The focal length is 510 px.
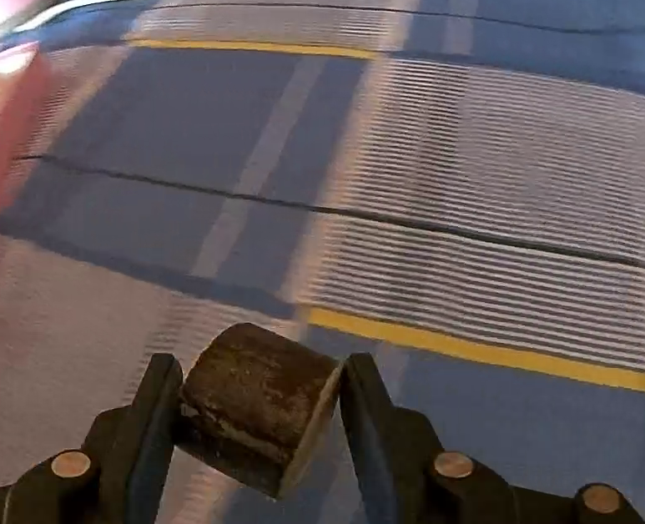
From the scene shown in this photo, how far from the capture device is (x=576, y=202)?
0.187 metres

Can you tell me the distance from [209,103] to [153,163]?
0.046 meters

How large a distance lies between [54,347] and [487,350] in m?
0.158

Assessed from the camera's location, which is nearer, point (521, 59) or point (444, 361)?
point (444, 361)

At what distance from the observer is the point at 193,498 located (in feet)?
0.462

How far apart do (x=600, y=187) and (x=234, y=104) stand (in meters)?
0.176

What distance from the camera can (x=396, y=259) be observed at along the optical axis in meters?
0.184

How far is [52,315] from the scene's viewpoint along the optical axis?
18.6 centimetres

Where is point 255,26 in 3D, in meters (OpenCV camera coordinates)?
(-0.038, -0.142, 0.285)

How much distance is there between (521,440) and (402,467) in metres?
0.074

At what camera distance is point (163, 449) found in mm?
92

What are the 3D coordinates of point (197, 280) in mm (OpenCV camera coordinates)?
(-47, 7, 190)

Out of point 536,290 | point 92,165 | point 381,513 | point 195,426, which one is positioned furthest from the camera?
point 92,165

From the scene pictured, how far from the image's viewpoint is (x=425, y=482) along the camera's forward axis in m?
0.081

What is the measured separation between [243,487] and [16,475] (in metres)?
0.084

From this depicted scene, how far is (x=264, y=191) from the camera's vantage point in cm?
21.1

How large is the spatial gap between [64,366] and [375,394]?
0.126m

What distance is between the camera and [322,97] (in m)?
0.240

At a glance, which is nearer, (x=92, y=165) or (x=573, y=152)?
(x=573, y=152)

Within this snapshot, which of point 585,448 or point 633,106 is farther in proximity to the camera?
point 633,106

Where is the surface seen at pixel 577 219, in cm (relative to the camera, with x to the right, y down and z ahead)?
(10.0, -1.5, 18.2)

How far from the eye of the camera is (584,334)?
156 millimetres

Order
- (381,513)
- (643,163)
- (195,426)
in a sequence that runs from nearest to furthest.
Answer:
(381,513) → (195,426) → (643,163)
